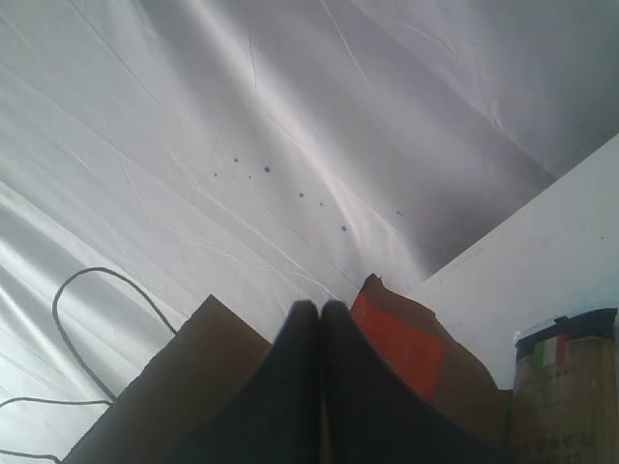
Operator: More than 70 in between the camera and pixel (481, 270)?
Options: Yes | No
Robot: No
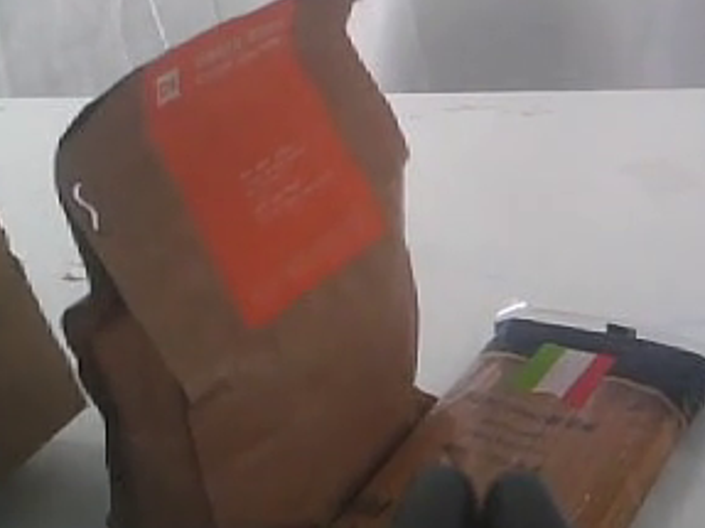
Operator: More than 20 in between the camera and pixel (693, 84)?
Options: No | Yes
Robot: Yes
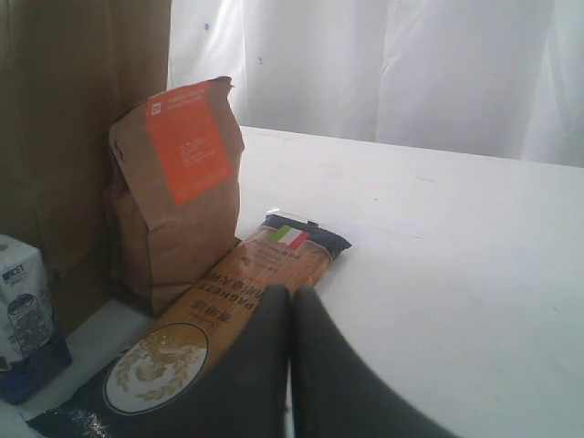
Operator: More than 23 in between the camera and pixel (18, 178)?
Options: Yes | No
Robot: No
